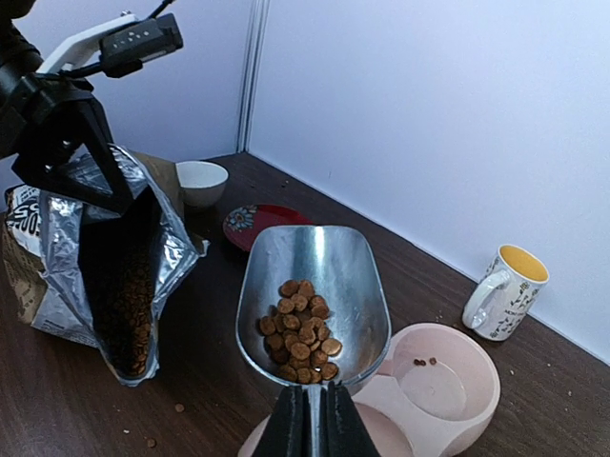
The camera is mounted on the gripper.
Tell me how far into the scene pixel column 537, row 79 sits, measured from the camera. (Unit: millimetres) Leave out the unit. 394
Compute the depth difference, pixel column 113, row 91 minus pixel column 298, row 236. (Unit: millimetres) Leave out the unit. 388
Farther one, pixel column 83, row 81 or pixel column 421, row 375? pixel column 421, row 375
How far back from the lens is pixel column 210, row 73 in millimetres? Leave out the unit. 722
How far does the camera sit from pixel column 115, row 206 in millimetres? Leave out the unit. 196
What is the direct line distance between pixel column 298, row 236 and pixel column 83, row 81 in millimetres? Leave out the unit. 193
